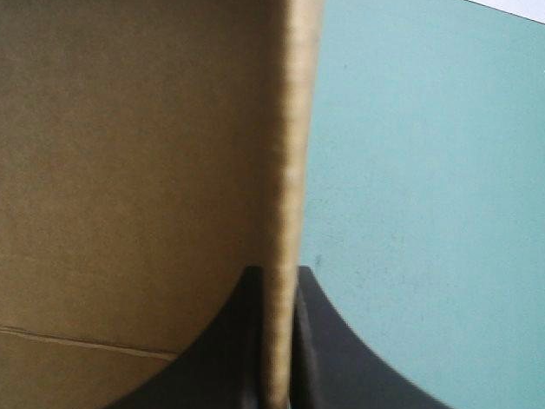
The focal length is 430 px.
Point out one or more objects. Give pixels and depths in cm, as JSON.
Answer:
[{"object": "box", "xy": [127, 170], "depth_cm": 15.3}]

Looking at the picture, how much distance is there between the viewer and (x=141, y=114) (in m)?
0.146

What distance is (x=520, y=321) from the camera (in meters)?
0.433

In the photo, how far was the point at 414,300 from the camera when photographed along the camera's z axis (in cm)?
41.4

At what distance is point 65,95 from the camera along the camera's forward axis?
0.147 metres

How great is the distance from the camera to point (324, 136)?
43.8 centimetres

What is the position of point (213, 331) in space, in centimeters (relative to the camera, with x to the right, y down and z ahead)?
(-1.2, 2.5, 8.6)

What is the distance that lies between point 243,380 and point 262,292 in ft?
0.112

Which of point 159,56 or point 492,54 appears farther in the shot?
point 492,54

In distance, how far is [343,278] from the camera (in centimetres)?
40.5

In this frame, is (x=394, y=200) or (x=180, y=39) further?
(x=394, y=200)

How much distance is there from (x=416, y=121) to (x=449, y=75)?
0.079 m

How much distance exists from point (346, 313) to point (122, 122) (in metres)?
0.305

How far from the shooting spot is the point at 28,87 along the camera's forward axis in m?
0.147

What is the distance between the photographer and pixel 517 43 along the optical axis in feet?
1.726

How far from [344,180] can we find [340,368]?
36.6 centimetres

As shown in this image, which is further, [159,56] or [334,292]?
[334,292]

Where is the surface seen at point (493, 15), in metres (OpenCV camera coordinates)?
(0.276, -0.236, 0.530)
